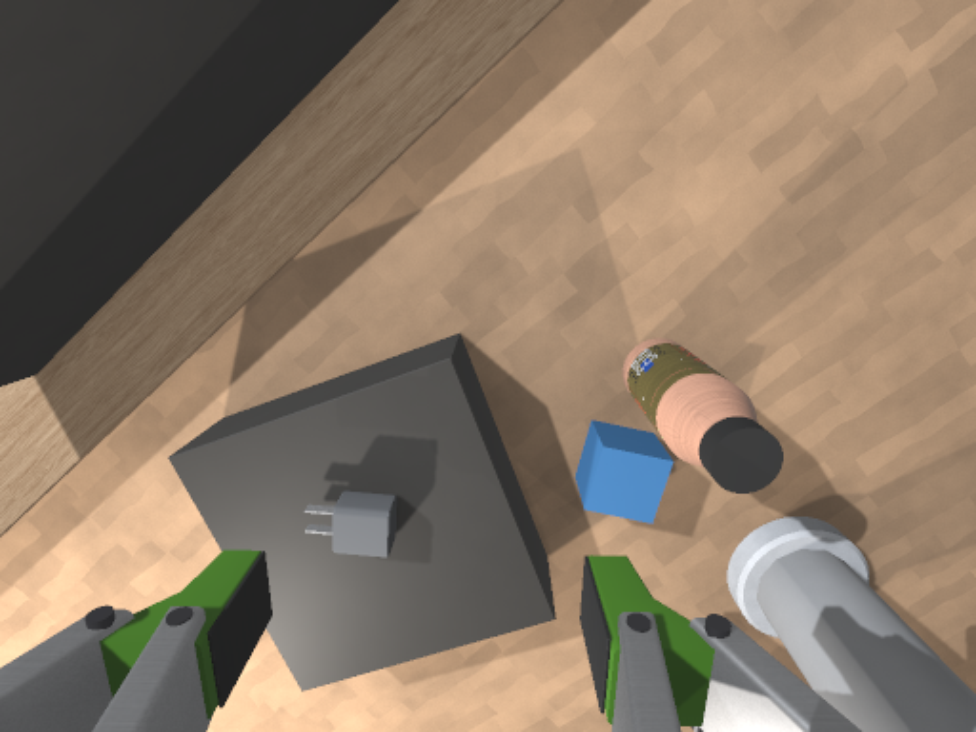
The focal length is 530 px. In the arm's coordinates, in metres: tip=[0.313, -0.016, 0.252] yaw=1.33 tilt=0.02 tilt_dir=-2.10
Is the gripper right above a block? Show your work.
Block: at (622, 471)
Going straight down, the gripper lands at: (474, 351)
Gap right in the image ≈ 0.093 m
Gap up in the image ≈ -0.063 m
Image right, in the arm's axes = (cos(yaw), sin(yaw)) = (cos(1.33), sin(1.33)) = (0.238, 0.971)
Image up, in the arm's axes = (-sin(yaw), cos(yaw)) = (-0.971, 0.238)
Move = gap right * image right + gap up * image up = 0.093 * (0.238, 0.971) + (-0.063) * (-0.971, 0.238) = (0.083, 0.075) m
Target = tip + move = (0.313, -0.016) + (0.083, 0.075) = (0.396, 0.059) m
Length of the move = sqrt(0.083^2 + 0.075^2) = 0.112 m
Lined up (within 0.02 m)? 0.112 >= 0.02, so no
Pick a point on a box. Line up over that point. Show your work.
Box: at (441, 513)
Going straight down, the gripper lands at: (474, 351)
Gap right in the image ≈ -0.015 m
Gap up in the image ≈ -0.082 m
Image right, in the arm's axes = (cos(yaw), sin(yaw)) = (cos(1.33), sin(1.33)) = (0.238, 0.971)
Image up, in the arm's axes = (-sin(yaw), cos(yaw)) = (-0.971, 0.238)
Move = gap right * image right + gap up * image up = -0.015 * (0.238, 0.971) + (-0.082) * (-0.971, 0.238) = (0.076, -0.034) m
Target = tip + move = (0.313, -0.016) + (0.076, -0.034) = (0.389, -0.050) m
Length of the move = sqrt(0.076^2 + (-0.034)^2) = 0.083 m
Lined up to begin with (within 0.02 m)? 0.083 >= 0.02, so no
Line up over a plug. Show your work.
Plug: at (359, 523)
Going straight down, the gripper lands at: (474, 351)
Gap right in the image ≈ -0.057 m
Gap up in the image ≈ -0.076 m
Image right, in the arm's axes = (cos(yaw), sin(yaw)) = (cos(1.33), sin(1.33)) = (0.238, 0.971)
Image up, in the arm's axes = (-sin(yaw), cos(yaw)) = (-0.971, 0.238)
Move = gap right * image right + gap up * image up = -0.057 * (0.238, 0.971) + (-0.076) * (-0.971, 0.238) = (0.060, -0.073) m
Target = tip + move = (0.313, -0.016) + (0.060, -0.073) = (0.373, -0.089) m
Length of the move = sqrt(0.060^2 + (-0.073)^2) = 0.094 m
Lined up to begin with (within 0.02 m)? 0.094 >= 0.02, so no
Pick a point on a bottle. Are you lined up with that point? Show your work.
Bottle: at (702, 416)
Going straight down, the gripper lands at: (474, 351)
Gap right in the image ≈ 0.108 m
Gap up in the image ≈ 0.000 m
Image right, in the arm's axes = (cos(yaw), sin(yaw)) = (cos(1.33), sin(1.33)) = (0.238, 0.971)
Image up, in the arm's axes = (-sin(yaw), cos(yaw)) = (-0.971, 0.238)
Move = gap right * image right + gap up * image up = 0.108 * (0.238, 0.971) + 0.000 * (-0.971, 0.238) = (0.026, 0.105) m
Target = tip + move = (0.313, -0.016) + (0.026, 0.105) = (0.339, 0.089) m
Length of the move = sqrt(0.026^2 + 0.105^2) = 0.108 m
Lined up (within 0.02 m)? 0.108 >= 0.02, so no
